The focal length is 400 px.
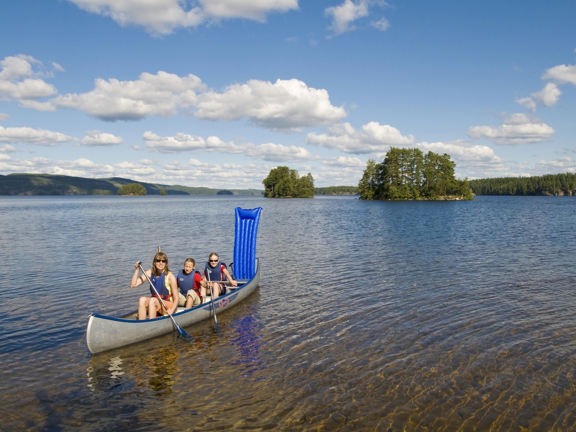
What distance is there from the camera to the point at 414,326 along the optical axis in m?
10.5

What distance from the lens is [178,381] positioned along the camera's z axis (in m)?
7.84

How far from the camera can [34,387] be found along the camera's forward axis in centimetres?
754

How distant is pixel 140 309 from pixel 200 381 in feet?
10.6

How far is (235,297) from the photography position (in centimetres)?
1273

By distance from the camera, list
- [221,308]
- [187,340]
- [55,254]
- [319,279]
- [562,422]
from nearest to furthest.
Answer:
[562,422] < [187,340] < [221,308] < [319,279] < [55,254]

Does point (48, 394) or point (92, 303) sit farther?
point (92, 303)

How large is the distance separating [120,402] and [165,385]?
0.84 meters

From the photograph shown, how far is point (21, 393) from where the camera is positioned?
7304 millimetres

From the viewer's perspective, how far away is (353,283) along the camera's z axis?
1536 centimetres

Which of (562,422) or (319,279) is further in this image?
(319,279)

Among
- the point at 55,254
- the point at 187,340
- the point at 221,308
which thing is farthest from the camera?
the point at 55,254

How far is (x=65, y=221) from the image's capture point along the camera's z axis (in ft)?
158

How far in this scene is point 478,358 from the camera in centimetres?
850

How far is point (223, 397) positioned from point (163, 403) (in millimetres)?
1018

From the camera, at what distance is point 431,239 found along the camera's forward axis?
28.8 metres

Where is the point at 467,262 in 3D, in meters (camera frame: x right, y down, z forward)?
(8.86, 2.28, 19.62)

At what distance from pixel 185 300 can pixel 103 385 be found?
155 inches

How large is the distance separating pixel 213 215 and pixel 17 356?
173ft

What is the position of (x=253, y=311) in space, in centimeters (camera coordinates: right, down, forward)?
(-105, 296, 1240)

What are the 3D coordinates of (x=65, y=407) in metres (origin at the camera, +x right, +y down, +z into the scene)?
(-3.80, 3.27, 6.89)

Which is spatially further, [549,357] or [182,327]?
[182,327]

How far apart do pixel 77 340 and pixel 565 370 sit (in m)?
10.9
